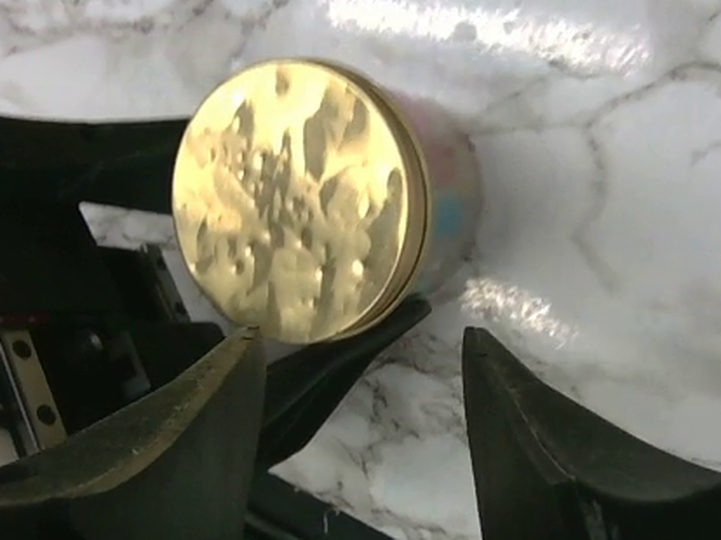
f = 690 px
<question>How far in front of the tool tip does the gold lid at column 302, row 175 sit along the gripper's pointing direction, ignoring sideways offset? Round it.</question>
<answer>6 centimetres more.</answer>
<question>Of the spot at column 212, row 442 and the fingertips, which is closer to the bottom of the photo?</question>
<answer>The spot at column 212, row 442 is closer to the bottom edge than the fingertips.</answer>
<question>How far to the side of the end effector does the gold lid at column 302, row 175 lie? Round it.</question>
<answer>2 centimetres left, roughly.</answer>
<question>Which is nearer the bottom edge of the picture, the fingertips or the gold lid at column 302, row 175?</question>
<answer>The fingertips are nearer the bottom of the picture than the gold lid at column 302, row 175.</answer>
